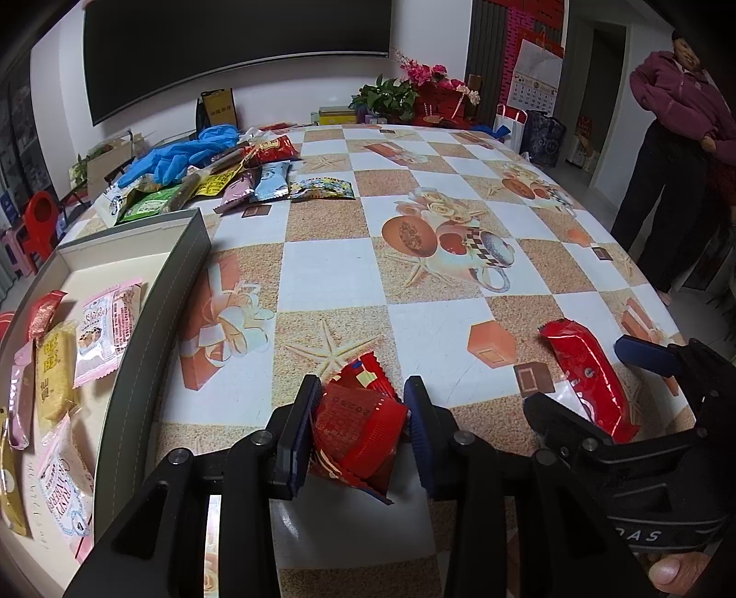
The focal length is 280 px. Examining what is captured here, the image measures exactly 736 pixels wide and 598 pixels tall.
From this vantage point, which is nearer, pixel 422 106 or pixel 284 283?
pixel 284 283

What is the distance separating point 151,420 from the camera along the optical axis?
10.5 cm

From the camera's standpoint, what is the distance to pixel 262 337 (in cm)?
14.2

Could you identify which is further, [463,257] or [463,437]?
[463,257]

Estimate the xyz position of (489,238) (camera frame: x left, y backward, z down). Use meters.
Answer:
(-0.103, -0.207, -0.061)

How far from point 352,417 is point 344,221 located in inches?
6.35

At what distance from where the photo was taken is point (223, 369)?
0.422 ft

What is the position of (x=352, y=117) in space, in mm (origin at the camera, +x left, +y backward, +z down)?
(41, -1034, -867)

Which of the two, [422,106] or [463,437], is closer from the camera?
[463,437]

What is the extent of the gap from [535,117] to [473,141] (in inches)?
51.62

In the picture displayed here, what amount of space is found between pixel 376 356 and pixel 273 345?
0.173 ft

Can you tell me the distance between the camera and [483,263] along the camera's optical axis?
7.33 inches

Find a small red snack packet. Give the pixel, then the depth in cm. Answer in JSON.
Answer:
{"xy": [357, 425], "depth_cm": 8.9}

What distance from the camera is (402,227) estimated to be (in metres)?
0.209

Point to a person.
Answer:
[681, 138]

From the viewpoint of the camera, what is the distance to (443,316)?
6.11 inches

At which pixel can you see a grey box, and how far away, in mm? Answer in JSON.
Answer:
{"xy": [152, 294], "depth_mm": 116}

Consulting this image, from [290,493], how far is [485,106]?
1.763m

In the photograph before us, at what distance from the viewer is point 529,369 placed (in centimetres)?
13.3

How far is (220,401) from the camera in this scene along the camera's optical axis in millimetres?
118
